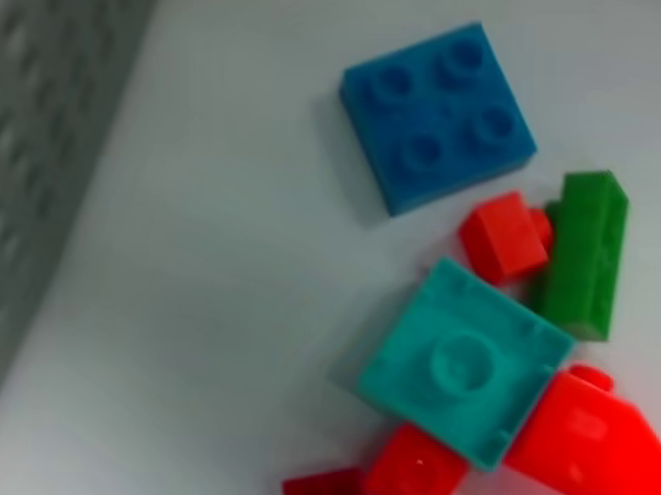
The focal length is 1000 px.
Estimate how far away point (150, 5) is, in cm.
20.1
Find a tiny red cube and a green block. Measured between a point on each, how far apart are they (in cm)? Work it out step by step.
Tiny red cube: at (507, 237), depth ≈ 19.4 cm
Green block: at (576, 291), depth ≈ 19.3 cm
Difference in the image plane ≈ 1.7 cm
Depth difference = 19.4 - 19.3 = 0.1 cm
Straight-line distance = √(difference in the image plane² + depth difference²) = √(1.7² + 0.1²) = 1.7 cm
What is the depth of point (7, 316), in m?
0.173
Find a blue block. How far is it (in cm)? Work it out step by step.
Location: (438, 119)
Opposite edges: (362, 146), (509, 88)
Size in pixels = √((509 - 362)² + (146 - 88)²) = 158 px
Physical size ≈ 3.1 cm
Distance = focal length × physical size / size in pixels = 1000 × 3.1 / 158 = 19.6 cm
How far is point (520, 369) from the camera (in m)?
0.195
